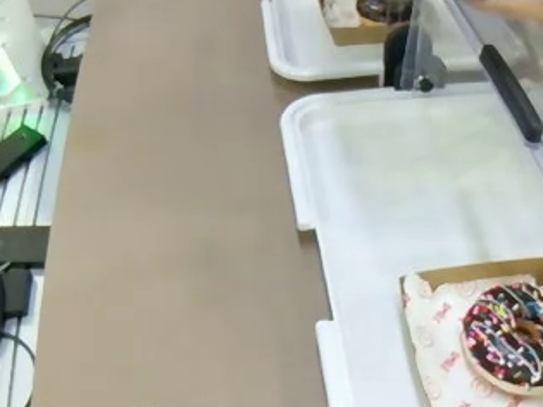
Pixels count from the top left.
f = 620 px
> Looking at this photo, what's the depth of the spot at [297, 304]? Reply in plain English.
It's roughly 20.4 inches from the lens.
> More than 7 inches between the camera and the chocolate sprinkled donut at [523, 331]?
Yes.
> What distance is the spot at [316, 168] from the camera at? Reply in plain English.
It's 24.0 inches away.
> How far away does the spot at [416, 225] sit from the point where this was shot? Reply in plain English.
About 21.9 inches from the camera.
> How far off is the spot at [297, 304] from the chocolate sprinkled donut at [523, 331]? Reply in plain English.
My estimate is 7.3 inches.
> which of the spot at [190, 2] and the spot at [276, 275] does the camera see from farther away
Reply in plain English.
The spot at [190, 2] is the more distant one.
> I'm wondering how far the spot at [540, 214] is from the spot at [316, 168]. Reply in plain English.
It comes to 8.7 inches.
